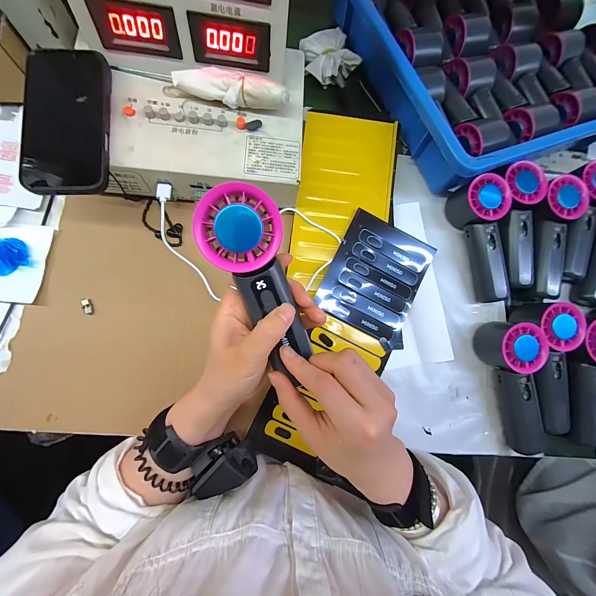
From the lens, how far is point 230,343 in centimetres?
21.3

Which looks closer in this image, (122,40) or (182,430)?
(182,430)

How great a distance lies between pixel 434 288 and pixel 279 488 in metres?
0.289

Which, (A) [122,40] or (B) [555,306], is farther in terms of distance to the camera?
(B) [555,306]

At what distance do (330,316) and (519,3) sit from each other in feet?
1.804

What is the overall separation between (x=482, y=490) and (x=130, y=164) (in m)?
0.941

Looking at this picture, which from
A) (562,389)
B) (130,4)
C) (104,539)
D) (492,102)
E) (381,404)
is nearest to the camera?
(381,404)

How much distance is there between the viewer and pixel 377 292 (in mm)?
353

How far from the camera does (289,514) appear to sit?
9.44 inches

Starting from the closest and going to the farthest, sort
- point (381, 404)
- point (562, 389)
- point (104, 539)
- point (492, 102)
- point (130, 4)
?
1. point (381, 404)
2. point (104, 539)
3. point (130, 4)
4. point (562, 389)
5. point (492, 102)

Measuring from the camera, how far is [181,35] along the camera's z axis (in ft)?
0.927

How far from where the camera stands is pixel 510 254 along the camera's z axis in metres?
0.370

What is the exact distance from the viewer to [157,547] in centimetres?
20.9

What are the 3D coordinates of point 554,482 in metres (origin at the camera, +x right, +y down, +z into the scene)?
(0.459, 0.329, 0.509)

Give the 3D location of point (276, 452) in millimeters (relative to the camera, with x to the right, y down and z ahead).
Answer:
(-24, 173, 319)

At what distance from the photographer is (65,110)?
312 millimetres

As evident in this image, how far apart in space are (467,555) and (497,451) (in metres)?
0.165

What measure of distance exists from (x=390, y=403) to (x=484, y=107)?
0.413 metres

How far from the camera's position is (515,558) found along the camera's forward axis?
0.887ft

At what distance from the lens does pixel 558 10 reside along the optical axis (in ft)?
1.396

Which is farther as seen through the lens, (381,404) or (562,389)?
(562,389)

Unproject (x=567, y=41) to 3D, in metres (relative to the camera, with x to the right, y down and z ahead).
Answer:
(0.392, -0.373, 0.415)

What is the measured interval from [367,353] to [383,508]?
0.152 meters
